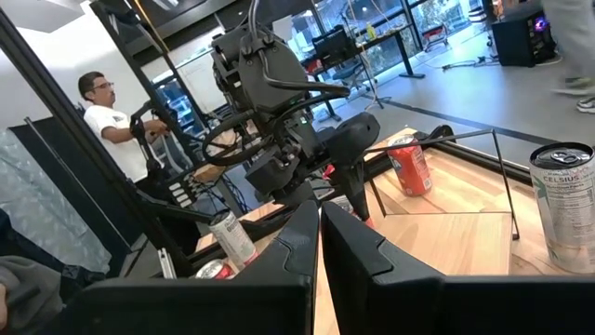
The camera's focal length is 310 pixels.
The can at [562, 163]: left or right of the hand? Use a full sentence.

Relative to the end effector, the can at [562, 163] falls on the right.

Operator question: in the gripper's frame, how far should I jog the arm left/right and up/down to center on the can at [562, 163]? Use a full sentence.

The sideways and vertical offset from the gripper's axis to the can at [562, 163] is 259 millimetres to the right and 47 millimetres down.

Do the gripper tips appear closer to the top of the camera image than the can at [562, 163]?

No.

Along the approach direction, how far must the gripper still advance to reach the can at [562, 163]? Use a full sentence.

Ignoring sideways offset, the can at [562, 163] is ahead of the fingertips along the approach axis by 190 millimetres.

